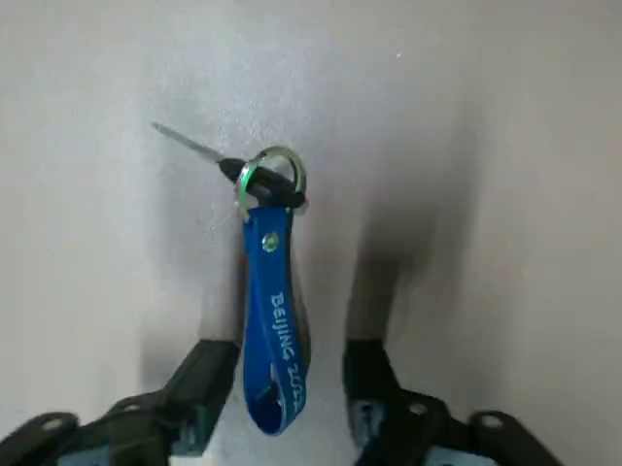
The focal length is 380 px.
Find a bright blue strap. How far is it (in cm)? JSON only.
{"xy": [275, 371], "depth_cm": 14.9}
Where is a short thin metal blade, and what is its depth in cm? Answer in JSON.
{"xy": [210, 154], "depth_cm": 15.2}
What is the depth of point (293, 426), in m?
0.17
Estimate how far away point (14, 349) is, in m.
0.16
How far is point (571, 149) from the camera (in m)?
0.16
